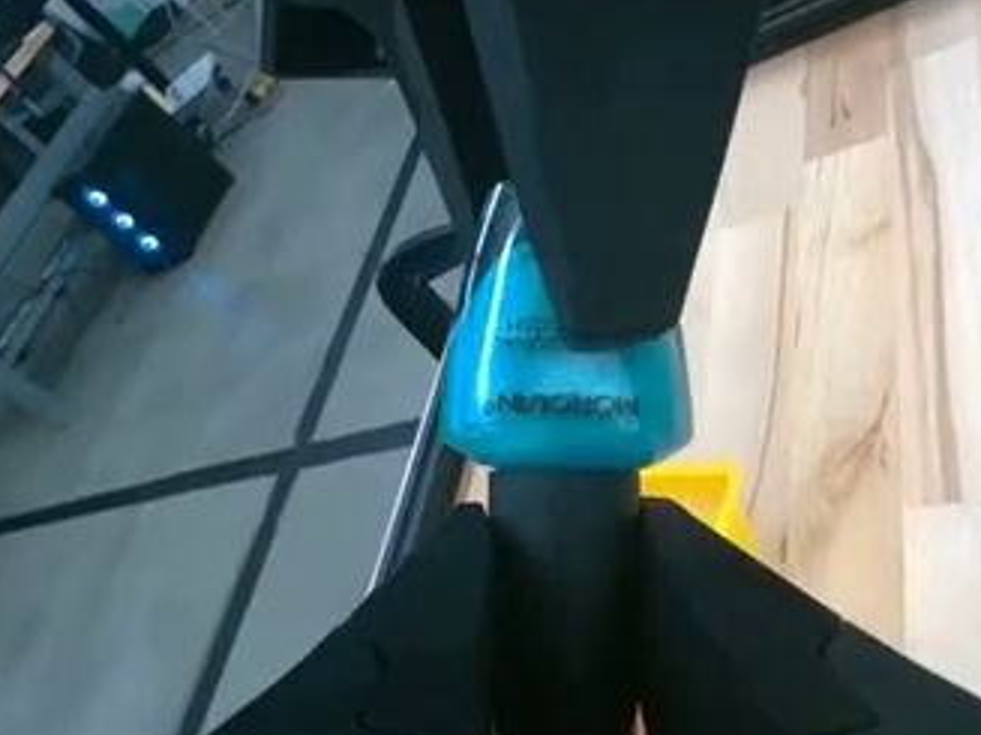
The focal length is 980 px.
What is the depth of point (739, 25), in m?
0.096
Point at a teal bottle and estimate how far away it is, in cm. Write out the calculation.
Position in the image: (553, 406)
Opposite edges: (460, 321), (664, 454)
Size in pixels = √((664 - 460)² + (454 - 321)²) = 244 px
Actual size ≈ 2.6 cm
Distance from the camera = focal length · actual size / size in pixels = 980 · 2.6 / 244 = 10.4 cm
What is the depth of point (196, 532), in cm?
238.0
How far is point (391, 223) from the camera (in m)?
2.789
